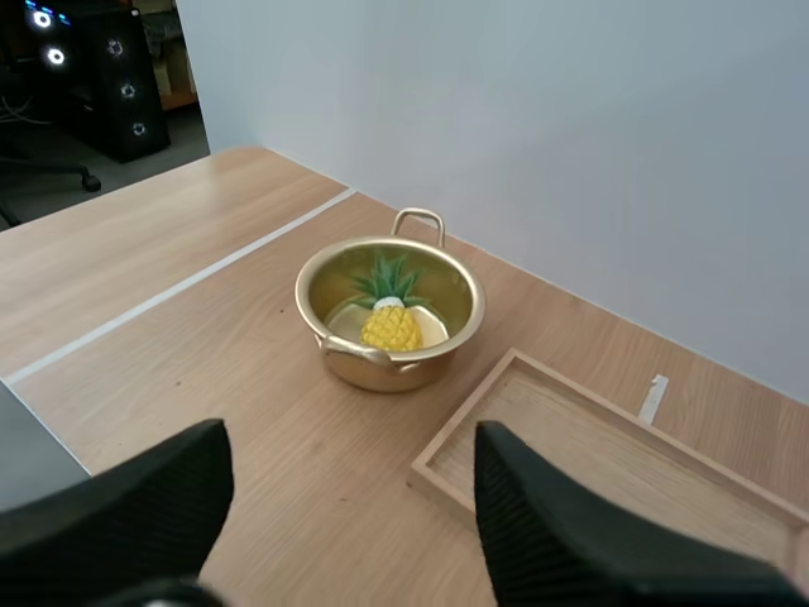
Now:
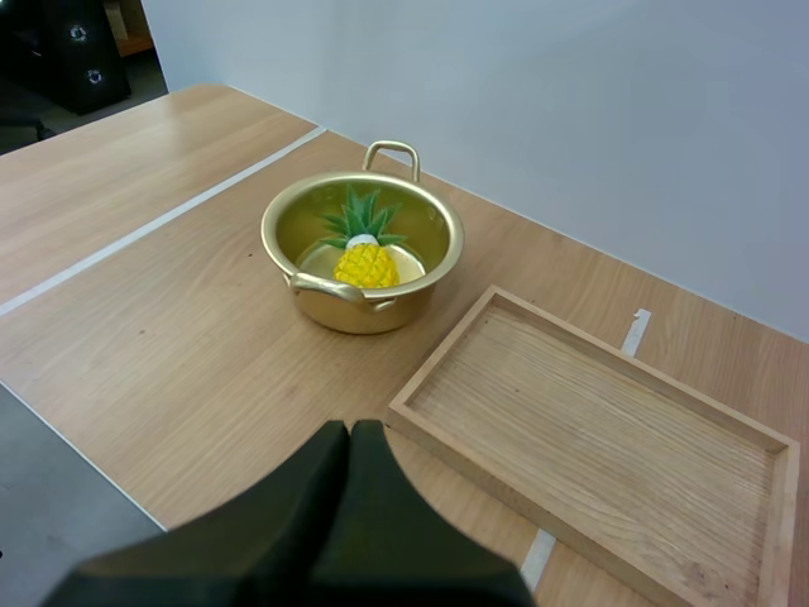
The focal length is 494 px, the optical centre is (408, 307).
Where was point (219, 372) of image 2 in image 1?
[249, 425]
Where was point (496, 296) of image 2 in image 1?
[515, 359]
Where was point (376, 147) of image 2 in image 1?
[403, 214]
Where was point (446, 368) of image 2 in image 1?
[467, 429]
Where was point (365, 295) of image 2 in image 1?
[392, 358]
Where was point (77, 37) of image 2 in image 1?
[127, 94]
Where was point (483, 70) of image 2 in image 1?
[506, 144]
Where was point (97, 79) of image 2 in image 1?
[141, 131]
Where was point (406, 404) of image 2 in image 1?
[427, 464]
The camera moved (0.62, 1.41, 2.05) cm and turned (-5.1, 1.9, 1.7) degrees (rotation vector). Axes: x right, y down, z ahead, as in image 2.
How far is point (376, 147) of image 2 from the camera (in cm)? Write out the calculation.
Match in image 1: (403, 214)
Lens distortion: small
Without the rotation = (403, 214) rotated by (5.1, -1.9, -1.7) degrees = (383, 168)
Parallax in y = 168 − 147 = 21 px
Pixels from centre = 168 − 307 = -139 px
Depth = (focal length × move down − pixels from centre × move ahead) ÷ parallax = (494 × 1.41 − (-139) × 2.05) ÷ 21 = (696.54 − (-284.95)) ÷ 21 = 981.49 ÷ 21 = 46.7 cm
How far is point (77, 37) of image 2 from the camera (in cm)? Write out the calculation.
Match in image 1: (127, 94)
Lens distortion: small
Without the rotation = (127, 94) rotated by (5.1, -1.9, -1.7) degrees = (85, 44)
Parallax in x = 85 − 77 = 8 px, too small to triangulate
Estimated depth ≈ 178.2 cm
